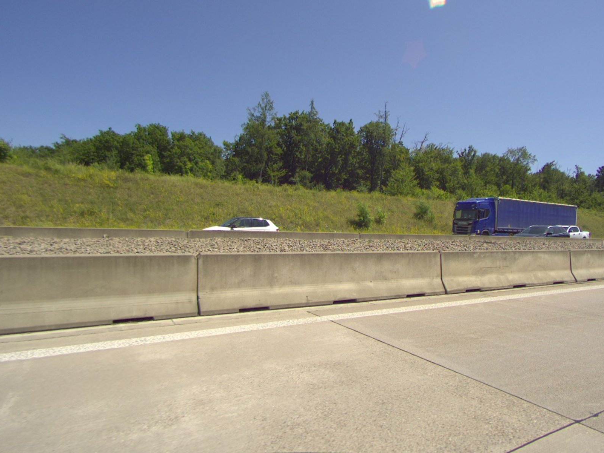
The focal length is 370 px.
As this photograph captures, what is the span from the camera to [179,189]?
33.8 metres

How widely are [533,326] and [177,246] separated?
6535 mm

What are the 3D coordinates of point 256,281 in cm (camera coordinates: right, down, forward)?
(-86, 98, 699)

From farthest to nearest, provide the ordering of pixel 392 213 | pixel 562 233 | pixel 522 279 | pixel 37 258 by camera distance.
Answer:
pixel 392 213
pixel 562 233
pixel 522 279
pixel 37 258

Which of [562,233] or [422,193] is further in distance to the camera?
[422,193]

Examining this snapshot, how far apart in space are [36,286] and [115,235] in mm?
3251

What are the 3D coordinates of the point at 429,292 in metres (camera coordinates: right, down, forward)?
(3.03, 1.50, 8.75)

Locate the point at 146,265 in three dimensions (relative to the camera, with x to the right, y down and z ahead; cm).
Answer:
(-252, 61, 608)

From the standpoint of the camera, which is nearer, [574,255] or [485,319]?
[485,319]

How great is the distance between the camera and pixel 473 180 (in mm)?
55414

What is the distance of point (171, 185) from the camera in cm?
3401

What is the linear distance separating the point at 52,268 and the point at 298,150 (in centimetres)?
6917

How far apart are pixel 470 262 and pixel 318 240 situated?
13.5ft

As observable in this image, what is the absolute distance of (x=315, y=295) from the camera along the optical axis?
7.43m

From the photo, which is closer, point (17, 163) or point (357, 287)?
point (357, 287)

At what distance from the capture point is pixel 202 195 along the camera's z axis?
34.2m

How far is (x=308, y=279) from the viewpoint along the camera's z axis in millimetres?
7532

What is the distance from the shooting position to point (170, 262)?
627cm

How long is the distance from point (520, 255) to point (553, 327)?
5901mm

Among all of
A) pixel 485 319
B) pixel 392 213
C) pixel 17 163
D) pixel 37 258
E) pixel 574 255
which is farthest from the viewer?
pixel 392 213

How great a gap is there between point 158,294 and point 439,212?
47.2m

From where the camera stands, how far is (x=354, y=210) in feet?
129

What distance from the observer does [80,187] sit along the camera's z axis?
29603 millimetres
